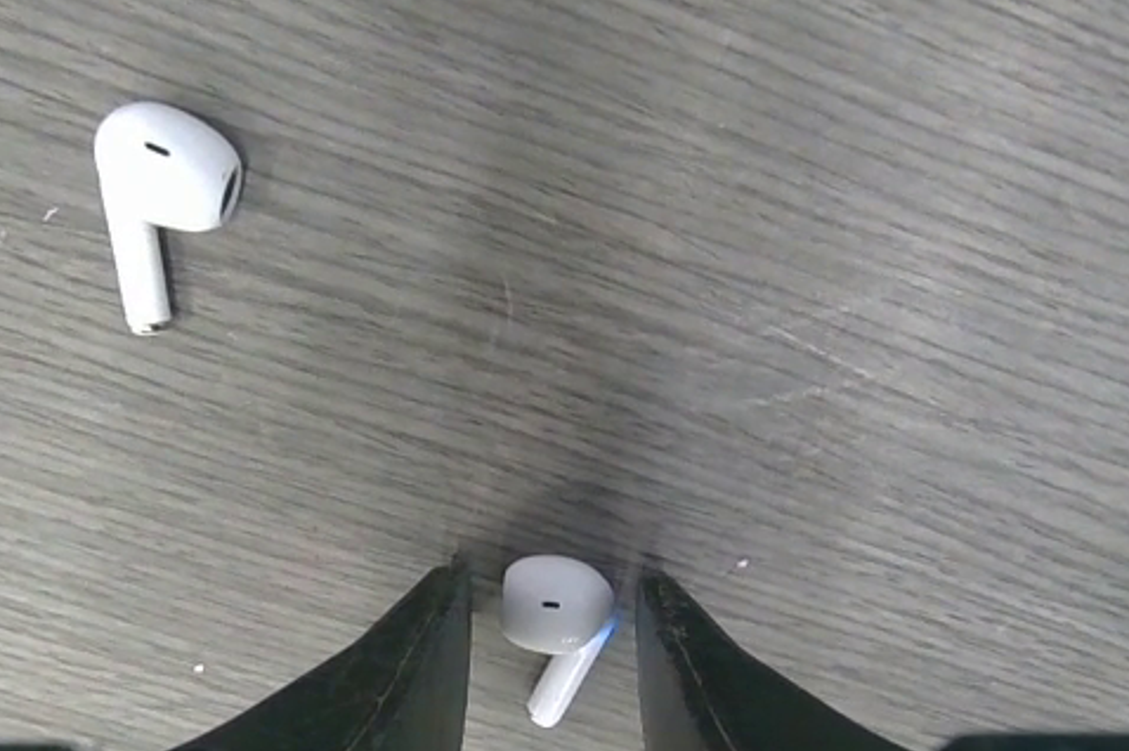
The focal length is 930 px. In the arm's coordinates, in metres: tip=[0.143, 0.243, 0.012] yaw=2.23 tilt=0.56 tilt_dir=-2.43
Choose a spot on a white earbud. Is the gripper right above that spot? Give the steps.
White earbud: at (171, 173)
Going straight down, the gripper lands at: (548, 596)
Offset right in the picture: about -0.047 m
Offset up in the picture: about 0.065 m
Picture right, in the arm's axes = (cos(yaw), sin(yaw)) = (cos(2.23), sin(2.23)) = (-0.612, 0.790)
Picture up, in the arm's axes = (-sin(yaw), cos(yaw)) = (-0.790, -0.612)
Move = offset right * picture right + offset up * picture up = -0.047 * (-0.612, 0.790) + 0.065 * (-0.790, -0.612) = (-0.023, -0.077) m
New position = tip + move = (0.143, 0.243) + (-0.023, -0.077) = (0.120, 0.166) m
Distance to move = sqrt((-0.023)^2 + (-0.077)^2) = 0.080 m
Lined up (within 0.02 m)? 0.080 >= 0.02, so no
